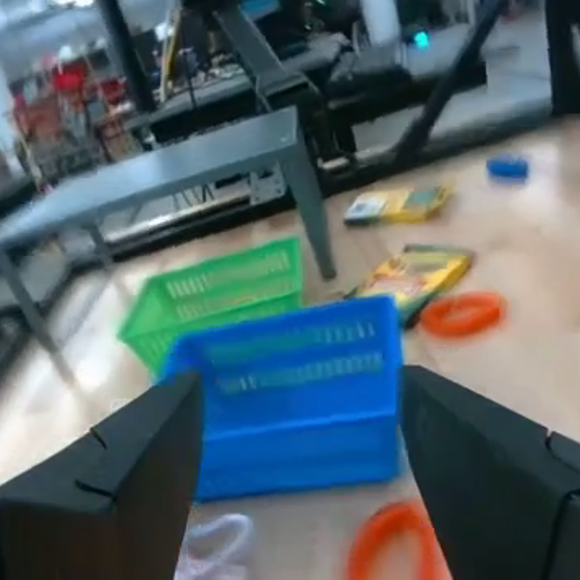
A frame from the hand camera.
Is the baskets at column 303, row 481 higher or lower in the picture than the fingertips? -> lower
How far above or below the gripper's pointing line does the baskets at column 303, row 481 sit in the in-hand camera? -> down: 5.3 in
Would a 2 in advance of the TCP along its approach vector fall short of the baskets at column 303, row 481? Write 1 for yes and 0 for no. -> 1
